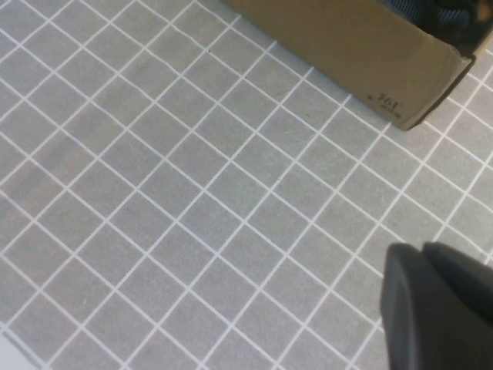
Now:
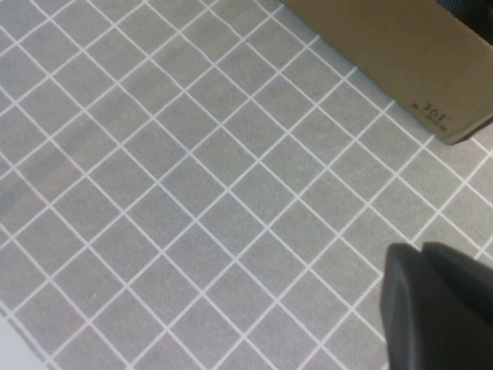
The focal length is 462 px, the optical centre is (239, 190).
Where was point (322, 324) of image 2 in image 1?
[304, 307]
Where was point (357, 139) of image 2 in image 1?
[321, 132]
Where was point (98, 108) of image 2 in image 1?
[73, 125]
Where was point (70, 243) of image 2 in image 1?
[57, 254]
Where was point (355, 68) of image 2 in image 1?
[312, 68]
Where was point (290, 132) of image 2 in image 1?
[258, 131]
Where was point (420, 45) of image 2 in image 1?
[367, 39]
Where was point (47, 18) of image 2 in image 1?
[17, 45]
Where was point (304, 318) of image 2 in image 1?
[287, 303]
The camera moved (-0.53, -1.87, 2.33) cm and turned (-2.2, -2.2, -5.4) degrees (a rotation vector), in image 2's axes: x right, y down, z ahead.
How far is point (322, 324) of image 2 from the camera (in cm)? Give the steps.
Same point in image 1: (304, 307)
Lens distortion: small
Corrected for the turn = (304, 307) rotated by (2.2, 2.2, 5.4) degrees = (311, 295)
Shift in y = 295 - 324 = -29 px
Pixels from centre = 295 - 190 = 105 px
Depth = (focal length * move down - pixels from centre * move ahead) / shift = (462 * (-1.87) - 105 * 2.33) / (-29) = (-863.94 - 244.65) / (-29) = -1108.59 / (-29) = 38.2 cm
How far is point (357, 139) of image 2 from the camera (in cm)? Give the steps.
Same point in image 1: (321, 132)
Lens distortion: small
Corrected for the turn = (321, 132) rotated by (2.2, 2.2, 5.4) degrees = (346, 122)
Shift in y = 122 - 139 = -17 px
Pixels from centre = 122 - 190 = -68 px
Depth = (focal length * move down - pixels from centre * move ahead) / shift = (462 * (-1.87) - (-68) * 2.33) / (-17) = (-863.94 - (-158.44)) / (-17) = -705.5 / (-17) = 41.5 cm
